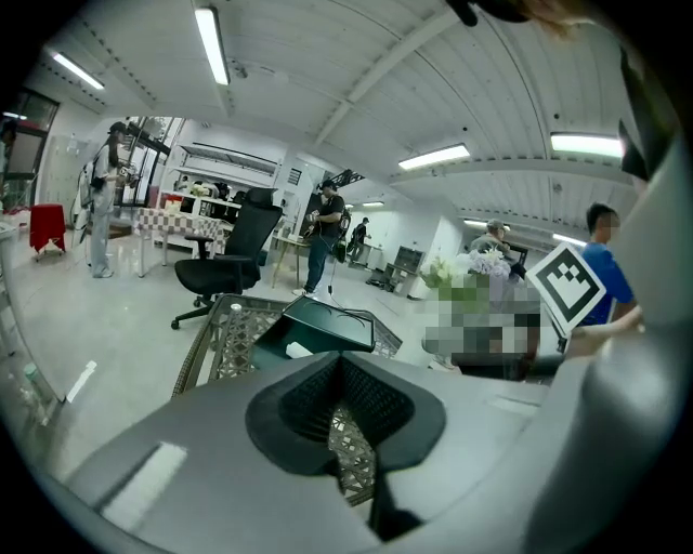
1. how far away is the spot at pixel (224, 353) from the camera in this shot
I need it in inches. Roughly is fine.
approximately 11 in
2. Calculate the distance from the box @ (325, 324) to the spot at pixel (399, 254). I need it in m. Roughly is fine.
approximately 4.58 m
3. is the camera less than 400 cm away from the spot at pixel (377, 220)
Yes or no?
no
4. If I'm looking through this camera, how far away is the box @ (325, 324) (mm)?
approximately 413 mm
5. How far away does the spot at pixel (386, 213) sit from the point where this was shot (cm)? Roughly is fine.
approximately 528 cm
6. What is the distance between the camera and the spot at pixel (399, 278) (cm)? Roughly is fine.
approximately 428 cm
